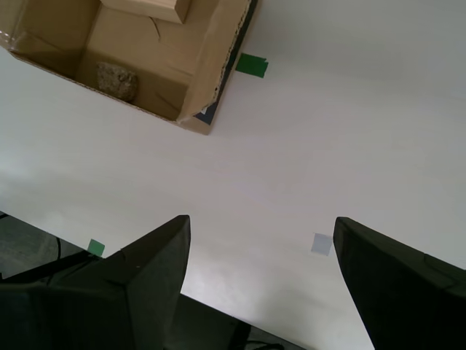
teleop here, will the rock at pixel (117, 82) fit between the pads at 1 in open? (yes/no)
No

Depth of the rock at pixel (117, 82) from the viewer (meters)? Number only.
0.386

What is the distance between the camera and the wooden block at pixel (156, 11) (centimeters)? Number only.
37.1

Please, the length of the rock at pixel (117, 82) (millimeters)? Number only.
58

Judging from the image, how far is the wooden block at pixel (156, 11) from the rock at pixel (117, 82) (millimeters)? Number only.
106

